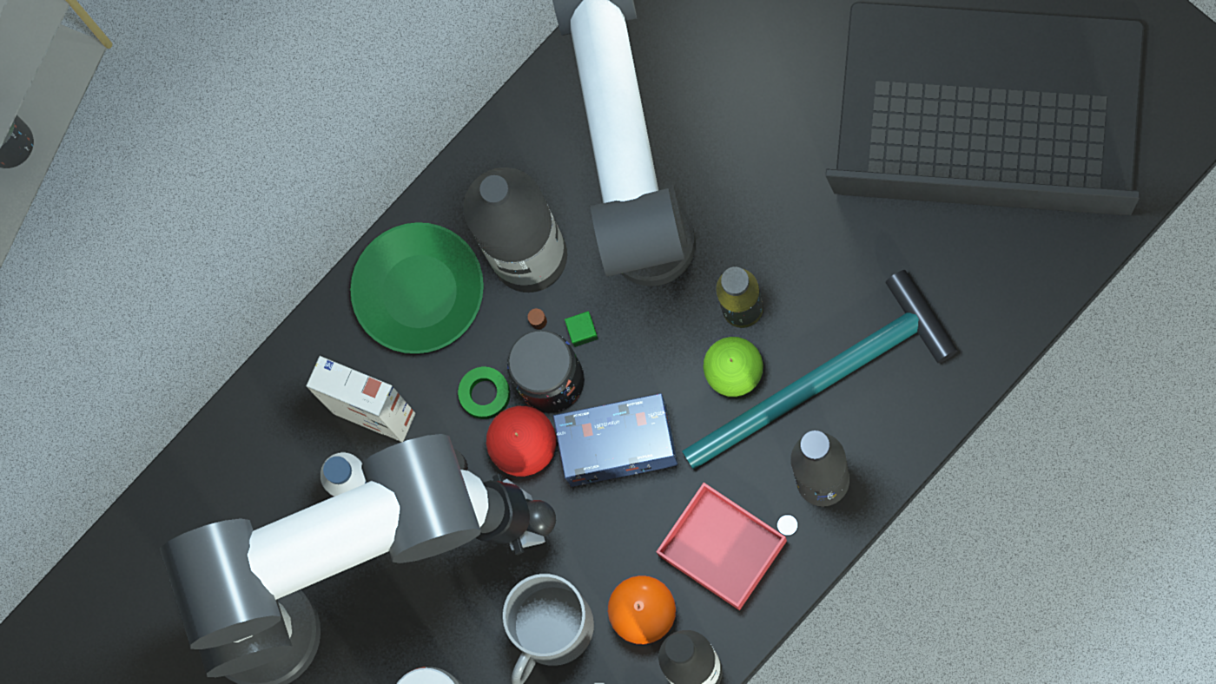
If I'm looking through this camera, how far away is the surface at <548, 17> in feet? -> 15.5
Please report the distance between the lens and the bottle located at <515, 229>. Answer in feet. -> 11.8
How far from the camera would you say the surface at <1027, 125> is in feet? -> 12.5
